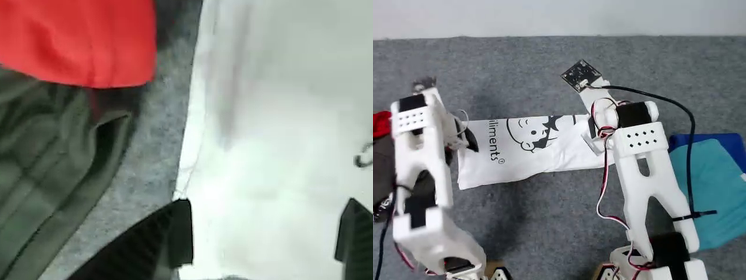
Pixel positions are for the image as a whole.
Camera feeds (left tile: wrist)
Could you estimate how far the dark olive shirt at column 1, row 187 is from the camera in cm?
Answer:
17.1
Could you estimate how far the spot at pixel column 237, row 27 is from the camera in cm?
Answer:
14.6
Could you estimate how far the spot at pixel column 71, row 62 is from the camera in cm?
Answer:
12.6
Could you estimate how far the spot at pixel column 119, row 272 is from the camera in cm?
Answer:
9.9
Could you estimate how far the spot at pixel column 19, row 25 is from the camera in cm?
Answer:
11.8
Could you estimate how far the spot at pixel column 307, row 45 is from the camera in cm?
Answer:
14.8
